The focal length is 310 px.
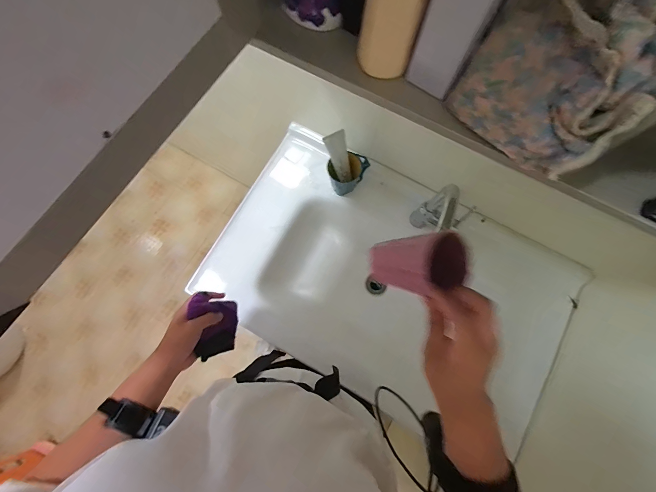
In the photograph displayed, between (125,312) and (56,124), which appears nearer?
(56,124)

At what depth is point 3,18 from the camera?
0.162 metres

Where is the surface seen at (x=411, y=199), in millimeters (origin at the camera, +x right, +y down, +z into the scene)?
(218, -123, 815)

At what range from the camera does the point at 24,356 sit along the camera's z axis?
1.401 metres

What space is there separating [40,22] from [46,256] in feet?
0.722

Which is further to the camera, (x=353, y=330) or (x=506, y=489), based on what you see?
(x=353, y=330)

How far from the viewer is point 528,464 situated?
63.1 centimetres

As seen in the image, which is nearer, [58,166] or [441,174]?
[58,166]

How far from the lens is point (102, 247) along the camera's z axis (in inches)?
60.41

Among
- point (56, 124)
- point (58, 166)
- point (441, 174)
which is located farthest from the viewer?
point (441, 174)

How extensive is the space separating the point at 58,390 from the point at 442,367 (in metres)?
1.879

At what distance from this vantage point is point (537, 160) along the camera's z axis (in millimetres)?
339

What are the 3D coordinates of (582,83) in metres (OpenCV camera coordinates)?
(0.236, -0.151, 0.294)

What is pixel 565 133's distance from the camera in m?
0.311

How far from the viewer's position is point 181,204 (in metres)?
1.600

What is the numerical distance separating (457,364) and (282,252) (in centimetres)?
56.1

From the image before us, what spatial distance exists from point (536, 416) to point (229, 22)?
0.896 m

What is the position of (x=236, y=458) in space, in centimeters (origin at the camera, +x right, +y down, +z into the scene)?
(-7.9, 18.1, 25.7)

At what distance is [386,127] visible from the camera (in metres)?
0.739

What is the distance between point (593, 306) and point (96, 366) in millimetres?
1957

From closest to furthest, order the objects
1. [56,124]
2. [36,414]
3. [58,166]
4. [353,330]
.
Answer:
[56,124], [58,166], [353,330], [36,414]

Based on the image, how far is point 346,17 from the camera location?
0.389 metres

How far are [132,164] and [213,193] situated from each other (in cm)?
135.3
